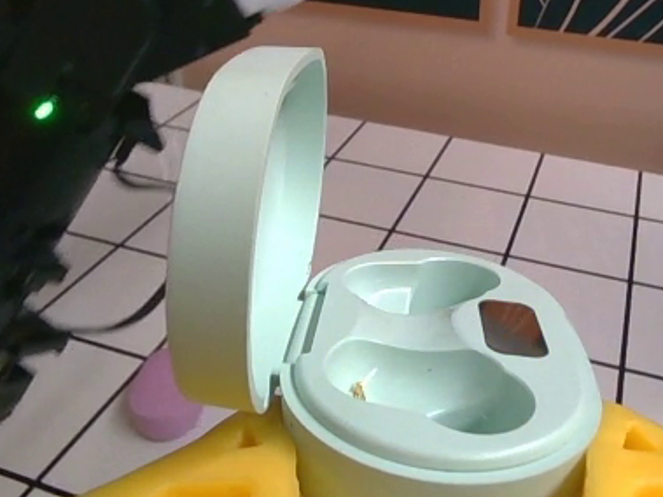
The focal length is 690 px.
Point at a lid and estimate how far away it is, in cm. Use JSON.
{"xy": [251, 181], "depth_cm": 7.6}
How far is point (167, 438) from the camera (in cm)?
39.7
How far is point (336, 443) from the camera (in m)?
0.076
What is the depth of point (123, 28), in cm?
21.1
